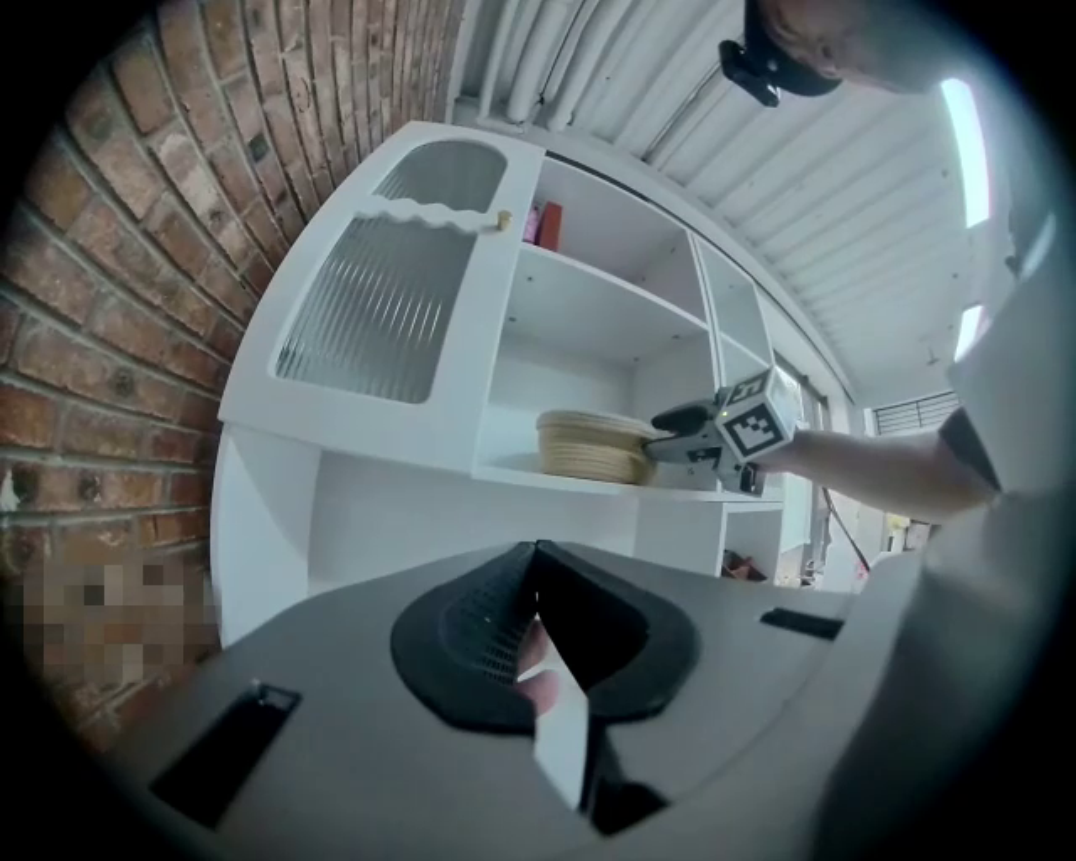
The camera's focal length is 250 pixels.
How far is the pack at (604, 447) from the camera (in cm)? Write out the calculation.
Physical span ≈ 16.1 cm
Edges: (538, 440), (645, 452)
Span in pixels = √((645 - 538)² + (452 - 440)²) = 108 px
Distance from the camera = focal length · physical span / span in pixels = 250 · 16.1 / 108 = 37.3 cm
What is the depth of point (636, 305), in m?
0.41
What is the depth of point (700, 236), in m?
1.18
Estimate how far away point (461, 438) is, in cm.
24.1
